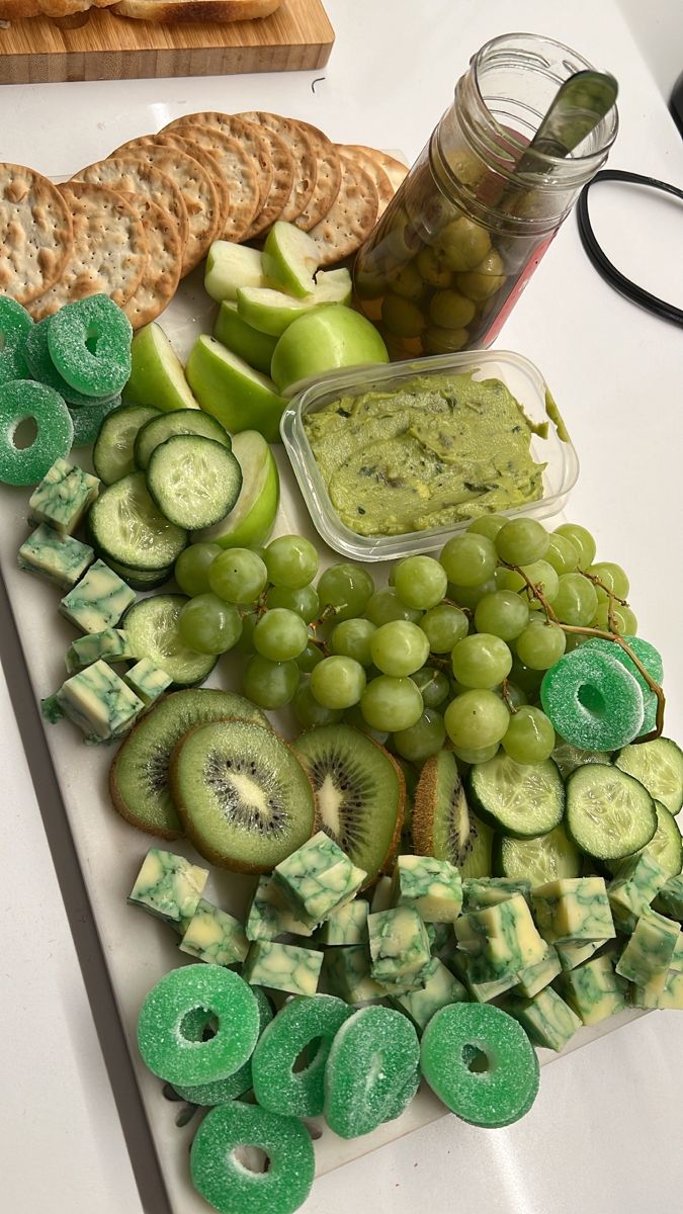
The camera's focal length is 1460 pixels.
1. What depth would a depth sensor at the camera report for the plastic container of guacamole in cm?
62.6 centimeters
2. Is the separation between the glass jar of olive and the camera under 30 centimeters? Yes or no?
no
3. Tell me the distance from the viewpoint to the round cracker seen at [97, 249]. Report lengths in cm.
61.0 centimeters
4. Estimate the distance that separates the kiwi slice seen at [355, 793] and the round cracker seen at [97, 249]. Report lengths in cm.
25.0 centimeters
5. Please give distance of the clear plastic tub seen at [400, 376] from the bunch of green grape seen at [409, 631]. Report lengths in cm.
13.8 centimeters
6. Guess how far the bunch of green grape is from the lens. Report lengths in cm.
55.9 centimeters
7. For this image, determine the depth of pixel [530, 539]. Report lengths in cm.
58.0 centimeters
